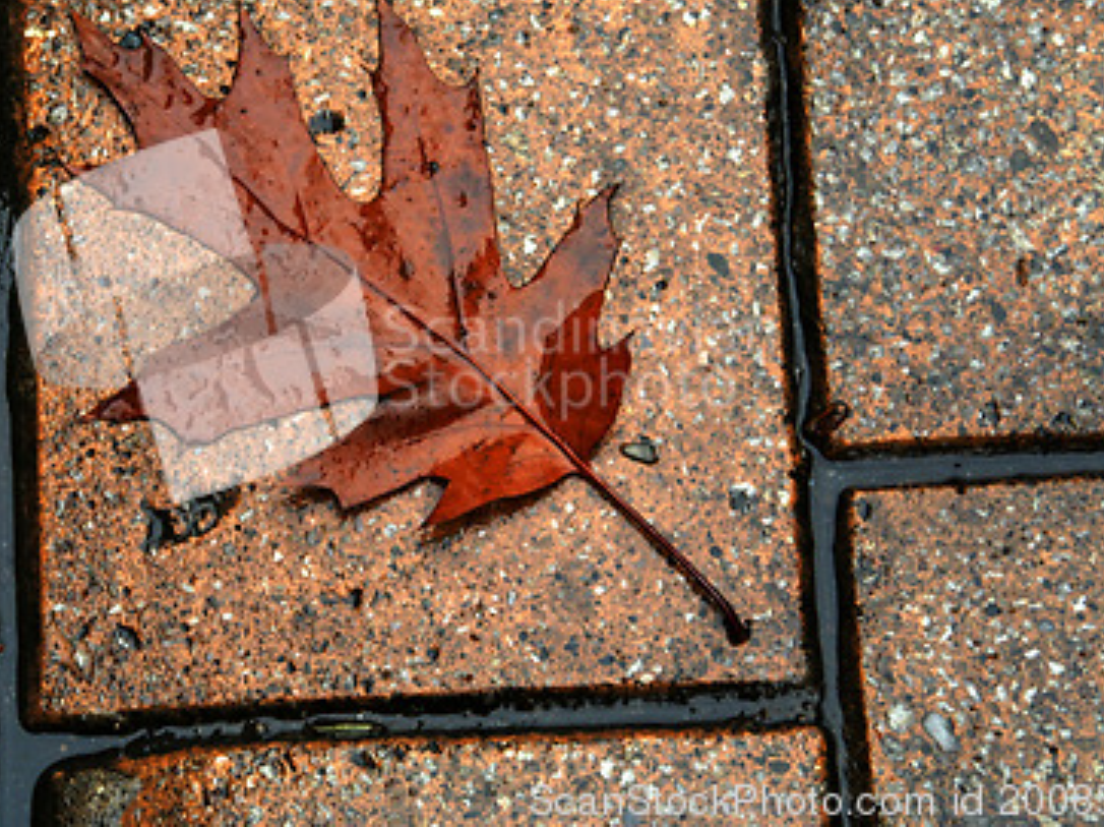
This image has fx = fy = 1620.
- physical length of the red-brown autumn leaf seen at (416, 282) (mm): 139
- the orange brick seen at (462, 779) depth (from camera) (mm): 255
